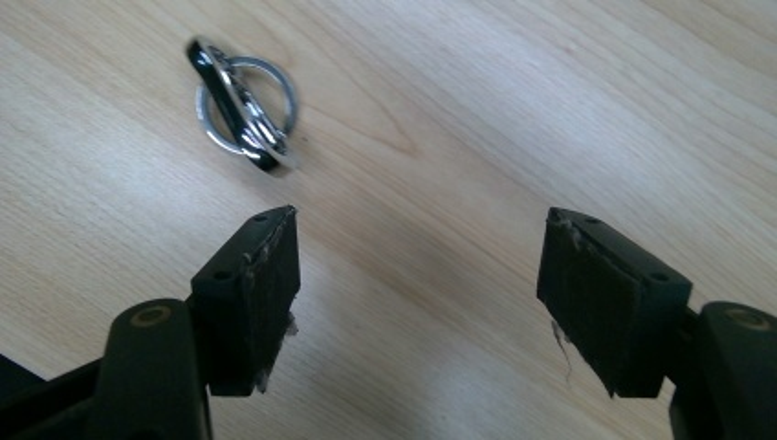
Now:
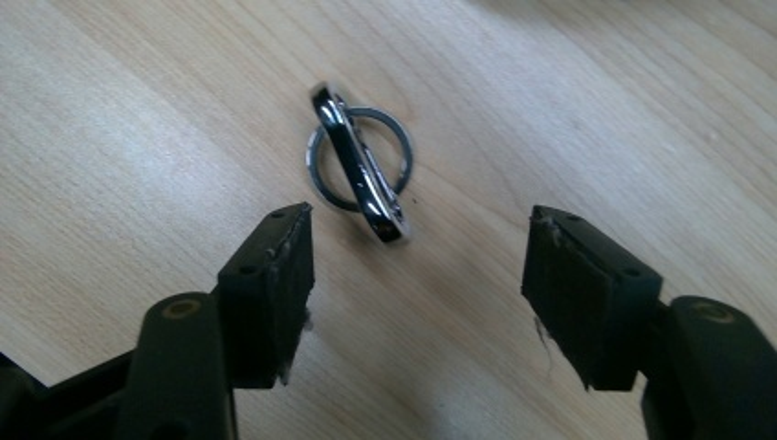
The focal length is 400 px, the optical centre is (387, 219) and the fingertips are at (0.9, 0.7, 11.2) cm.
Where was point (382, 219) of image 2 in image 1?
[262, 153]
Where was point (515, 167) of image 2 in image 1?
[393, 97]
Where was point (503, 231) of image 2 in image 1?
[390, 157]
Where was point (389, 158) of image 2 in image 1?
[275, 102]
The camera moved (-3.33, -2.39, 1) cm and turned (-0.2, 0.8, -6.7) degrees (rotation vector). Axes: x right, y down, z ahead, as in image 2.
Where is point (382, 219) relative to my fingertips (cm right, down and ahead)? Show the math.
In image 1: (262, 153)
Lens distortion: small
Without the rotation = (262, 153) rotated by (0.2, -0.8, 6.7) degrees = (264, 137)
Parallax in x = 264 − 382 = -118 px
Pixels from centre = 264 − 387 = -123 px
Depth = (focal length × move right − pixels from centre × move ahead) / parallax = (400 × (-3.33) − (-123) × 1) / (-118) = (-1332 − (-123)) / (-118) = -1209 / (-118) = 10.2 cm
Right of the camera = (x − centre x) × depth / focal length = (382 − 387) × 10.2 / 400 = -0.1 cm
Down from the camera = (y − centre y) × depth / focal length = (219 − 219) × 10.2 / 400 = 0.0 cm
Offset = (right, down, depth) − fingertips = (-0.1, 0.0, 10.2) − (0.9, 0.7, 11.2) = (-1.0, -0.7, -1.0) cm
If I closed now, would that point be between the fingertips? yes
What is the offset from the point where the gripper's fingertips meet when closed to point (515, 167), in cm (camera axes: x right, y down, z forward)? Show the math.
In image 1: (393, 97)
Lens distortion: small
Without the rotation = (393, 97) rotated by (0.2, -0.8, 6.7) degrees = (402, 97)
Parallax in x = 402 − 515 = -113 px
Pixels from centre = 402 − 387 = 15 px
Depth = (focal length × move right − pixels from centre × move ahead) / parallax = (400 × (-3.33) − 15 × 1) / (-113) = (-1332 − 15) / (-113) = -1347 / (-113) = 11.9 cm
Right of the camera = (x − centre x) × depth / focal length = (515 − 387) × 11.9 / 400 = 3.8 cm
Down from the camera = (y − centre y) × depth / focal length = (167 − 219) × 11.9 / 400 = -1.5 cm
Offset = (right, down, depth) − fingertips = (3.8, -1.5, 11.9) − (0.9, 0.7, 11.2) = (2.9, -2.2, 0.7) cm
If I closed now, would that point be between the fingertips? no
